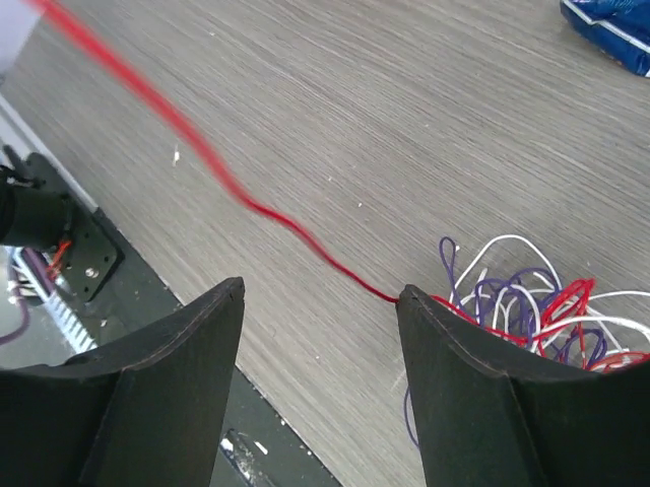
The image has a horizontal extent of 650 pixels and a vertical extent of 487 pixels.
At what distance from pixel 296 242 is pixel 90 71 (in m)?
0.337

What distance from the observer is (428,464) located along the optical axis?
108 millimetres

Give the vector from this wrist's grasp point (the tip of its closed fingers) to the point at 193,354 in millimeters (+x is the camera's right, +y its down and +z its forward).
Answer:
(-29, 9, -54)

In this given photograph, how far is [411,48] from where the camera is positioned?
0.309m

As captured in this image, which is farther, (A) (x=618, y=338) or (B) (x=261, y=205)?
(B) (x=261, y=205)

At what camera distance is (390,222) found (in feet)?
0.989

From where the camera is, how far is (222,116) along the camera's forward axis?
1.221ft

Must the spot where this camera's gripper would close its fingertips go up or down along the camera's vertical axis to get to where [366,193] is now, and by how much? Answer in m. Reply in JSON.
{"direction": "up", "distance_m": 0.057}

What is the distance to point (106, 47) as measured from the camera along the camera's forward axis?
445 millimetres

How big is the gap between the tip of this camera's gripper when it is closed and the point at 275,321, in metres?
0.190

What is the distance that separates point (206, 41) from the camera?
0.389m

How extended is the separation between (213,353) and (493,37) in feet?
0.968

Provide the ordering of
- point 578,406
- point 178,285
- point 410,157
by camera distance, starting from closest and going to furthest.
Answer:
point 578,406, point 410,157, point 178,285

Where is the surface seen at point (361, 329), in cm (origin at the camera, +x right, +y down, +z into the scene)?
(2.6, 6.5, 30.2)

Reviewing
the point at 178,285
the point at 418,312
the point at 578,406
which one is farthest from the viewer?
the point at 178,285

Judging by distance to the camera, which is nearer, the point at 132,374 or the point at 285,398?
the point at 132,374

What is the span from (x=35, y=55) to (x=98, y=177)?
21.3cm

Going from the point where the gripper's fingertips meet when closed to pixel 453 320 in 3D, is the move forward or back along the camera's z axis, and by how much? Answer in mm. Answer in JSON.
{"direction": "back", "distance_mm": 46}

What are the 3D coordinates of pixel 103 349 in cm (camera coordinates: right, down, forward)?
(-4.7, 2.3, 8.3)

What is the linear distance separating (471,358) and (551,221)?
0.222 meters

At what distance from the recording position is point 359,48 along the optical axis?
12.86 inches

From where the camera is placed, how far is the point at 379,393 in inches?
11.49

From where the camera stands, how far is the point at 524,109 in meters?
0.274

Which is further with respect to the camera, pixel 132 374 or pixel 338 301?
pixel 338 301

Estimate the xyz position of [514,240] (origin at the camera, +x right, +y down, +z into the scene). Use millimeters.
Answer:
(127, -1, 268)

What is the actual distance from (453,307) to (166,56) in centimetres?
37.3

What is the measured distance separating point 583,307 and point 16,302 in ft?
1.837
